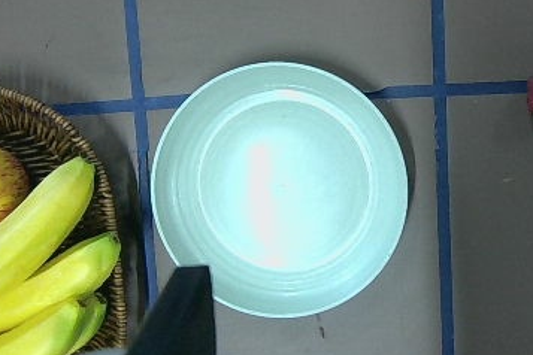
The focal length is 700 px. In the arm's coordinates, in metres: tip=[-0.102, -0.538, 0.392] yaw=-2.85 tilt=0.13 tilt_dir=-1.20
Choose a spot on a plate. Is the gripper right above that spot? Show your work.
Plate: pixel (278, 179)
Spot straight below the gripper: (404, 122)
Gap right in the picture: about -0.101 m
Gap up in the picture: about -0.043 m
Picture right, in the arm's axes = (cos(yaw), sin(yaw)) = (cos(-2.85), sin(-2.85)) = (-0.958, -0.287)
Picture up, in the arm's axes = (-sin(yaw), cos(yaw)) = (0.287, -0.958)
Move = gap right * picture right + gap up * picture up = -0.101 * (-0.958, -0.287) + (-0.043) * (0.287, -0.958) = (0.084, 0.070) m
Target = tip + move = (-0.102, -0.538) + (0.084, 0.070) = (-0.018, -0.468) m
Distance to move = sqrt(0.084^2 + 0.070^2) = 0.109 m
Lined up (within 0.02 m)? 0.109 >= 0.02, so no
